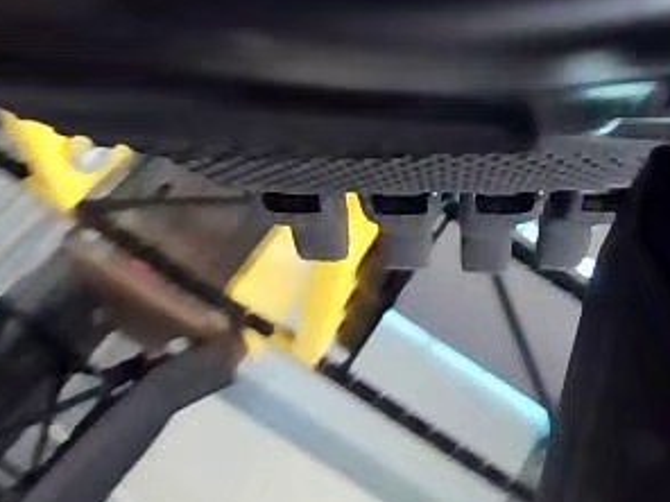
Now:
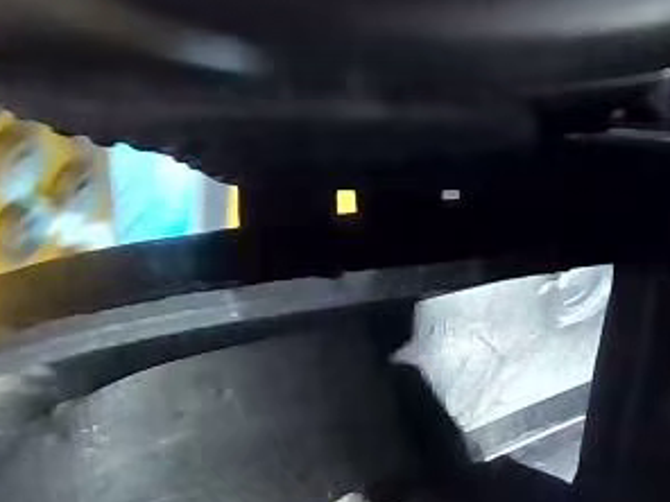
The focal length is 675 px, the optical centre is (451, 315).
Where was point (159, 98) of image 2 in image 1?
on the gripper
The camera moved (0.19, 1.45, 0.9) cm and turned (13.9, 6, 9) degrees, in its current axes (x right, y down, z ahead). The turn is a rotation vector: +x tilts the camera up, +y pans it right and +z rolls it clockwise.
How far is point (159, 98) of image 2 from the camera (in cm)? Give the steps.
Match in image 1: it moves with the camera, so can't triangulate
Depth ~ 5.4 cm
